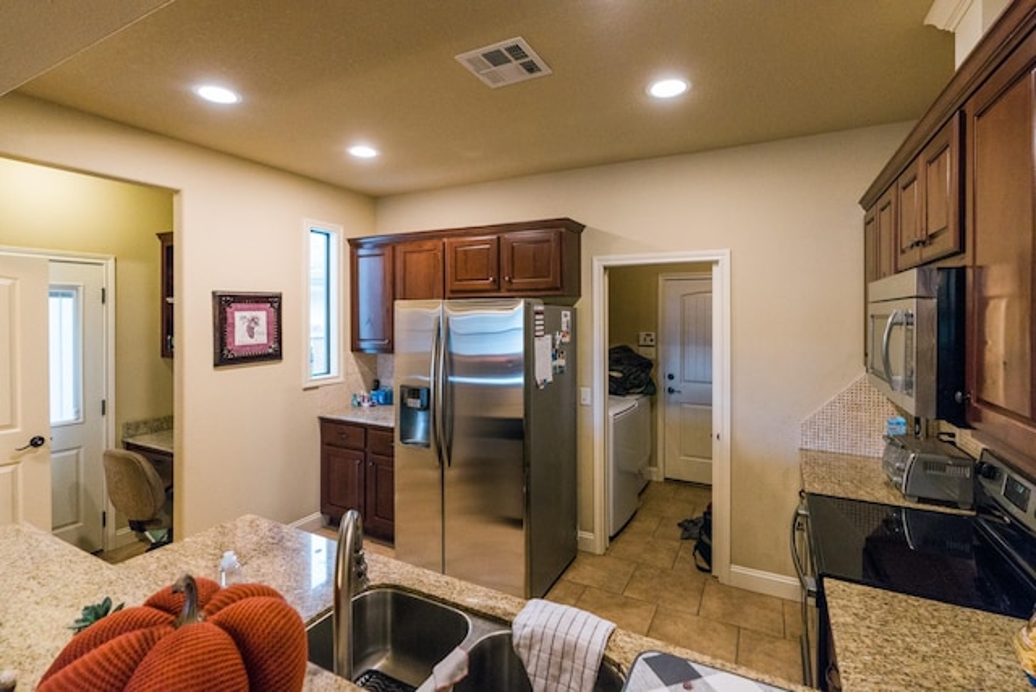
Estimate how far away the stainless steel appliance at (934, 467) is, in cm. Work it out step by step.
Edges: (882, 468), (974, 468)
Actual span ≈ 36.8 cm
Span in pixels = 974 - 882 = 92 px
Focal length ≈ 500 px
Depth = focal length × actual span / span in pixels = 500 × 36.8 / 92 = 200.0 cm
